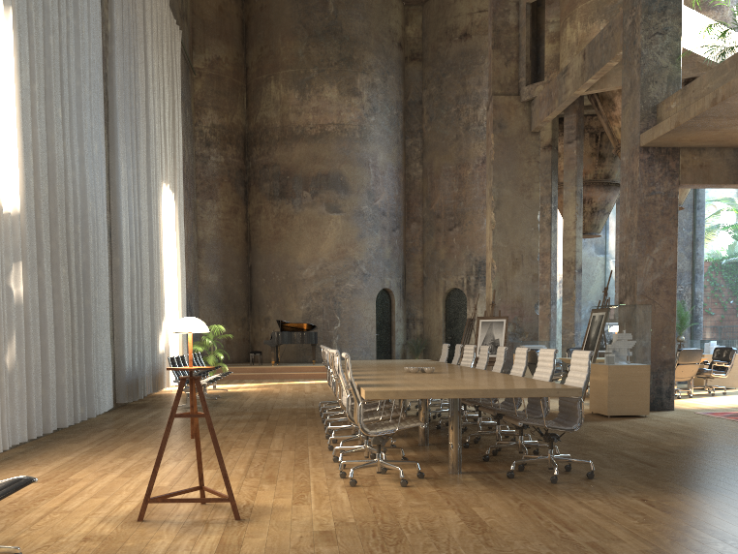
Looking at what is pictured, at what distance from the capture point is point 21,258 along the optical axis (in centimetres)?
897

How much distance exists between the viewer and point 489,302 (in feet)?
64.8

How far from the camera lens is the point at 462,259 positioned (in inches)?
1047

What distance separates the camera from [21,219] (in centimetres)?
902

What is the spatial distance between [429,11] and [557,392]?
2368 cm

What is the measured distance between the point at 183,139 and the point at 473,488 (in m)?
18.8

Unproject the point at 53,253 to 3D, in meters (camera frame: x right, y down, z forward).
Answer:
(-3.69, -0.27, 10.12)

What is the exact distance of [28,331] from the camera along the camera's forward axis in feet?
29.3

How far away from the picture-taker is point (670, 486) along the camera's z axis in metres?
6.26

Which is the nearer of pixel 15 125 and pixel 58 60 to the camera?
pixel 15 125

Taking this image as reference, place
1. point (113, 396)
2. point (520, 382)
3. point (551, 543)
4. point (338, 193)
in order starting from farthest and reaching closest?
point (338, 193) → point (113, 396) → point (520, 382) → point (551, 543)

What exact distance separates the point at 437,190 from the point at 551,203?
7.06 metres

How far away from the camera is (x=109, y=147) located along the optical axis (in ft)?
46.4

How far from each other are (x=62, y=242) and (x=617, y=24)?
31.2ft

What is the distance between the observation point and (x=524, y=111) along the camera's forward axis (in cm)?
1987

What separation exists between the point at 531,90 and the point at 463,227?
7.61 meters

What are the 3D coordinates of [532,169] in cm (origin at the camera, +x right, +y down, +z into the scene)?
(368, -239, 1980)

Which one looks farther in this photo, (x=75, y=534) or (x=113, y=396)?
(x=113, y=396)

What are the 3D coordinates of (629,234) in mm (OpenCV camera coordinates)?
(3901, -612, 13016)

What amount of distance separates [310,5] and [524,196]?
1033 cm

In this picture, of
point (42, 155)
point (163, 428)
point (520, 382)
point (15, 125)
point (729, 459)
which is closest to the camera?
point (520, 382)

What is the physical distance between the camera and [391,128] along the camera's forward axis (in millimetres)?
27106

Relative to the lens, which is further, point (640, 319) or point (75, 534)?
point (640, 319)
